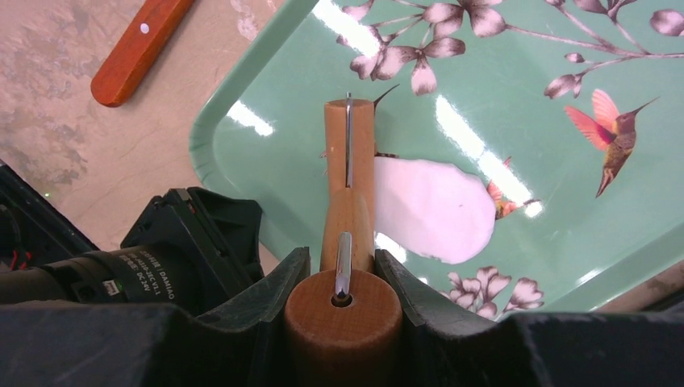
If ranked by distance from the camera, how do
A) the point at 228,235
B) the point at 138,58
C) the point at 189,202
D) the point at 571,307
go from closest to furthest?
the point at 189,202 < the point at 228,235 < the point at 138,58 < the point at 571,307

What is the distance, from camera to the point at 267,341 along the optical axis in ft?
0.24

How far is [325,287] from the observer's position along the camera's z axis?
3.68 inches

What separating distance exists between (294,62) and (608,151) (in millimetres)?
230

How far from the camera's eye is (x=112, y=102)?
0.27 m

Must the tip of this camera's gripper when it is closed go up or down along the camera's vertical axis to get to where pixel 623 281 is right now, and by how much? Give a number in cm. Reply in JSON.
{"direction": "down", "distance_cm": 3.8}

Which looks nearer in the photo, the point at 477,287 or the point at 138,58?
the point at 138,58

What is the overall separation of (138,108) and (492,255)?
0.31m

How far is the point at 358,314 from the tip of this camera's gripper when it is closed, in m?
0.06

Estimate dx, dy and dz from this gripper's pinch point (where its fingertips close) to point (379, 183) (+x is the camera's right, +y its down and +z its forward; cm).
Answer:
(2.6, -3.8, 12.3)

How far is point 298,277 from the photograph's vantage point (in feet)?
0.36

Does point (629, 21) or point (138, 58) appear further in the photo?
point (138, 58)

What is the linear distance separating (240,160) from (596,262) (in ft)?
0.95

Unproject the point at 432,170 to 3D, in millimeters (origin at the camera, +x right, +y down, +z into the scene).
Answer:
(63, -21, 261)

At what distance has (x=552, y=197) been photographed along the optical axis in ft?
0.84

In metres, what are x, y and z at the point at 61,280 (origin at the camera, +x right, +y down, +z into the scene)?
(-0.108, 0.031, 0.130)

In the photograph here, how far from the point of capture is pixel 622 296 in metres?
0.27

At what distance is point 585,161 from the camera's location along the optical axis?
24.4cm

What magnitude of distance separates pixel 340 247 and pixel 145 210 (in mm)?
149

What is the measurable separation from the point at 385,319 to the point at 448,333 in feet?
0.07

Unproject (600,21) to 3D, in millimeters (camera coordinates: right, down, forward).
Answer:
(159, -112, 218)

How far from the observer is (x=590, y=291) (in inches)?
10.72

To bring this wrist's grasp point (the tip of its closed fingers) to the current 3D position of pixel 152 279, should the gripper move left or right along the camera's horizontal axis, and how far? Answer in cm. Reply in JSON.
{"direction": "left", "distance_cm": 8.6}

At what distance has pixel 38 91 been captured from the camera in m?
0.29

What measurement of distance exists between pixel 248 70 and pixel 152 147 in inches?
4.36

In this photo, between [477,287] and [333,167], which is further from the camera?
[477,287]

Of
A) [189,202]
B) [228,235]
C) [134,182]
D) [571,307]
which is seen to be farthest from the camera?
[134,182]
